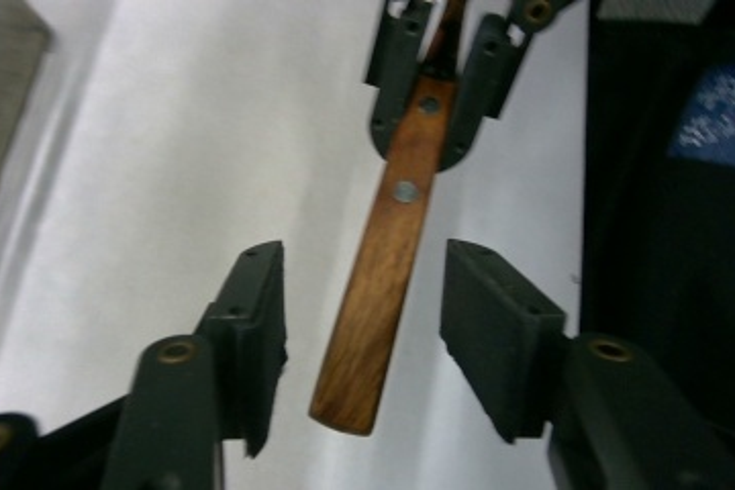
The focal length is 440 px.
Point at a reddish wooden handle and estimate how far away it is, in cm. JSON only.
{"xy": [346, 403], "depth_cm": 10.4}
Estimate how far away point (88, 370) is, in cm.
16.9
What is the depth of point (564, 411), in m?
0.07
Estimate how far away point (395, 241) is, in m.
0.11
